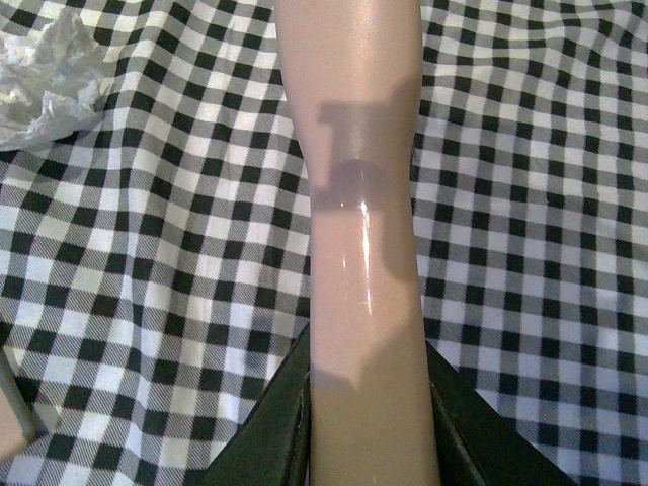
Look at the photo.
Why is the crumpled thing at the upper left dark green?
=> It isn't green; it's whitish.
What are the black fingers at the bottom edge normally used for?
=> Gripping and holding things.
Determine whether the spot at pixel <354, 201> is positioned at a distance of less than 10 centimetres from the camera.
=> yes
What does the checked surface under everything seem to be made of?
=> It seems to be made of woven fabric.
